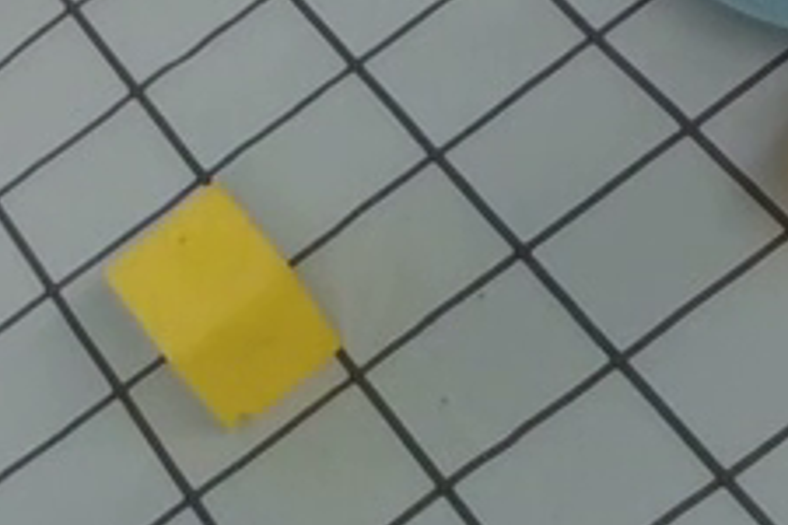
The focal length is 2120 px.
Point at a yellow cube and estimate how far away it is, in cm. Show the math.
Location: (211, 292)
Edge pixels: (157, 228), (290, 387)
Apparent size = sqrt((290 - 157)^2 + (387 - 228)^2) = 207 px
Physical size: about 4.8 cm
Depth = focal length * physical size / apparent size = 2120 * 4.8 / 207 = 49.2 cm
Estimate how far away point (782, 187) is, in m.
0.485
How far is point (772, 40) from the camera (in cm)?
50.6
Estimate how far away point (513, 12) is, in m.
0.540
